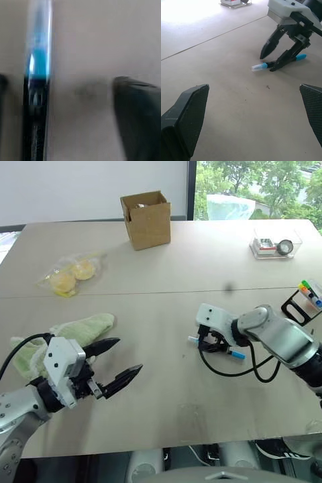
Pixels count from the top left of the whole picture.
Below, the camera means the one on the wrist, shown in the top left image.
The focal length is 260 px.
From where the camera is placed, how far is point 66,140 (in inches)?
4.20

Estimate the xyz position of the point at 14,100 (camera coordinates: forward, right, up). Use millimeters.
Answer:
(108, -29, -9)

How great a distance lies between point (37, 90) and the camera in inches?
3.80

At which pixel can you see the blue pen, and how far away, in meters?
[37,102], 0.096 meters

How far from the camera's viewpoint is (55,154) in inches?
4.12

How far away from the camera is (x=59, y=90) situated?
110mm

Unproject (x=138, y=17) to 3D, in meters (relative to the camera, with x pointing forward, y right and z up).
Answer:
(0.119, 0.026, 0.029)

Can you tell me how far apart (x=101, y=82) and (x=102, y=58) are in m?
0.01

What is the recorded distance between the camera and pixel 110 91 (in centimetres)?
11.4

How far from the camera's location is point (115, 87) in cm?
10.2

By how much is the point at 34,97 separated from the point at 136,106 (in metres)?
0.04

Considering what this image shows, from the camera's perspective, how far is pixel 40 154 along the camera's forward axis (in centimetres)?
9.6

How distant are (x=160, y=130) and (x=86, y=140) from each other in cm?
4.4

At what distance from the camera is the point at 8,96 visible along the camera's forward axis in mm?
107

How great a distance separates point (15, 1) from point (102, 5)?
0.04 meters
